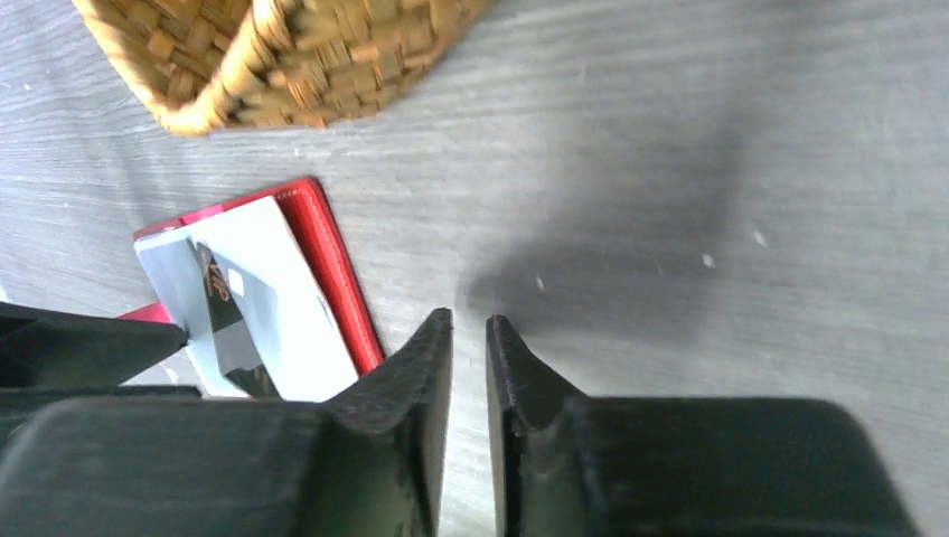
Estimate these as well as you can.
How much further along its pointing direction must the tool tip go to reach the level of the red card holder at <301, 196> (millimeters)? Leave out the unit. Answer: 47
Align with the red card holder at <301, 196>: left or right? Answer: left
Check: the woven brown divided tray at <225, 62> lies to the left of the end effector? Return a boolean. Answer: True
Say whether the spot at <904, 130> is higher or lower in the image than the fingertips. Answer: Higher
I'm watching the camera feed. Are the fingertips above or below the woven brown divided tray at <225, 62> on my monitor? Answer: Below
